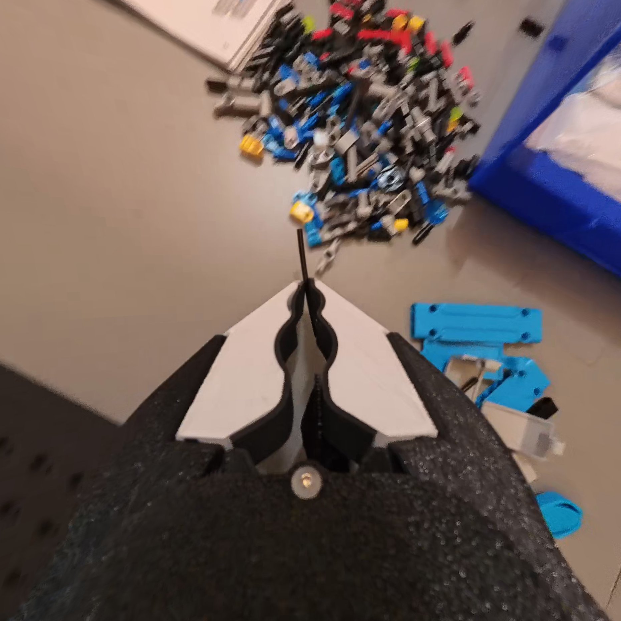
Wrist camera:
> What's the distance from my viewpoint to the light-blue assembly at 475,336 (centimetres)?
Around 17.9 centimeters.
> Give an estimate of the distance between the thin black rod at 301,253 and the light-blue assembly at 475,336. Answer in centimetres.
Roughly 12.7 centimeters.
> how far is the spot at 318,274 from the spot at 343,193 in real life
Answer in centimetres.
Looks like 5.6 centimeters.
